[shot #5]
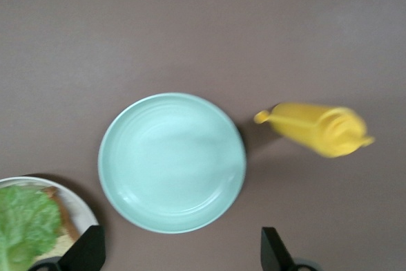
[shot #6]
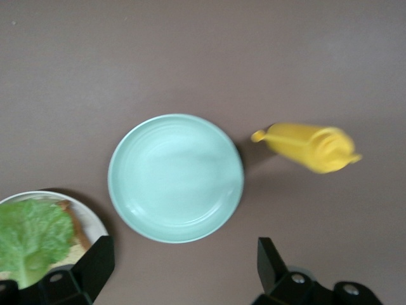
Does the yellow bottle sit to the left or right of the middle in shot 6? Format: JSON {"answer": "right"}
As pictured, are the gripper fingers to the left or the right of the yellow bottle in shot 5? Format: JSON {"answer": "left"}
